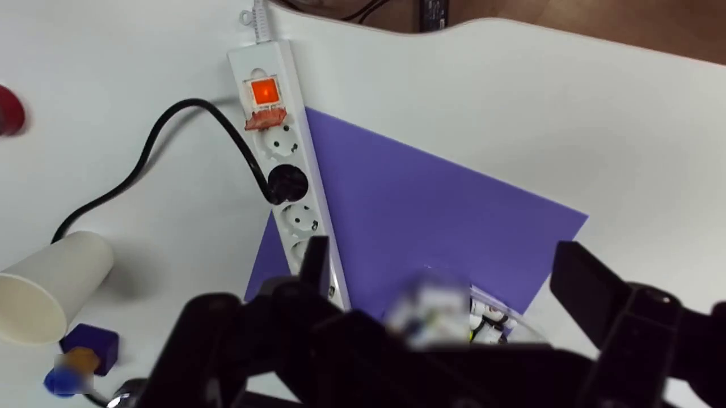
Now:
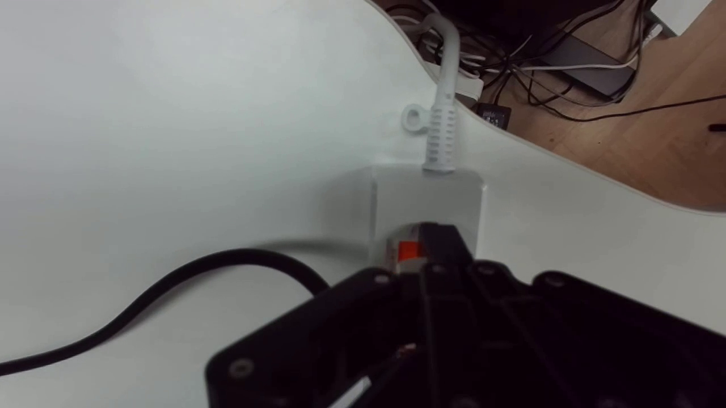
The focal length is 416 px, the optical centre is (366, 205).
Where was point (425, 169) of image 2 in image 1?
[257, 43]
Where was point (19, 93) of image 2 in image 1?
[58, 51]
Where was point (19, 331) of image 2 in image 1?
[98, 180]
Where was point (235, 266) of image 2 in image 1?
[189, 121]
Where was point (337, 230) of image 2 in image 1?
[234, 89]
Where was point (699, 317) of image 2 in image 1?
[441, 96]
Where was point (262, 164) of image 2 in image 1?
[184, 61]
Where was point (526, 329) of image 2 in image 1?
on the gripper
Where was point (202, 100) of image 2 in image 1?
[144, 33]
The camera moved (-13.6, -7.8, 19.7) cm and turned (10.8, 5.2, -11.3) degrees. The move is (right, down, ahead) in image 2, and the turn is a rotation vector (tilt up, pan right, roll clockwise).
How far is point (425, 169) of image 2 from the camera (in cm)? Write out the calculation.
Same point in image 1: (257, 43)
Lens distortion: small
Without the rotation = (257, 43) rotated by (-10.8, -5.2, 11.3) degrees = (249, 104)
Parallax in x = 249 − 425 = -176 px
Pixels from centre = 249 − 366 = -117 px
Depth = (focal length × move right − pixels from centre × move ahead) / parallax = (416 × (-13.6) − (-117) × 19.7) / (-176) = (-5657.6 − (-2304.9)) / (-176) = -3352.7 / (-176) = 19.0 cm
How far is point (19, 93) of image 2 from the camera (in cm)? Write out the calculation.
Same point in image 1: (58, 51)
Lens distortion: small
Without the rotation = (58, 51) rotated by (-10.8, -5.2, 11.3) degrees = (48, 67)
Parallax in x = 48 − 19 = 29 px
Pixels from centre = 48 − 366 = -318 px
Depth = (focal length × move right − pixels from centre × move ahead) / parallax = (416 × (-13.6) − (-318) × 19.7) / 29 = (-5657.6 − (-6264.6)) / 29 = 607 / 29 = 20.9 cm
